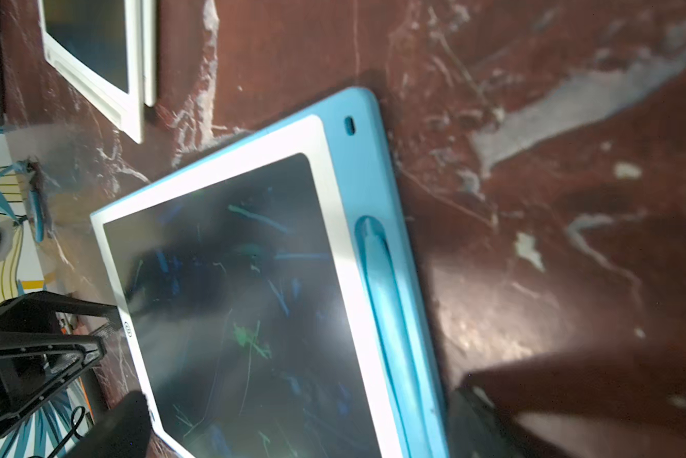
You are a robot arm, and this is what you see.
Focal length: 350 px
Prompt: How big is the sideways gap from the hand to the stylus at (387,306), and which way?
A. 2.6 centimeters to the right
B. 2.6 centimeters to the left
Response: A.

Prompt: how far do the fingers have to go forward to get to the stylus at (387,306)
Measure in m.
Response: 0.015 meters

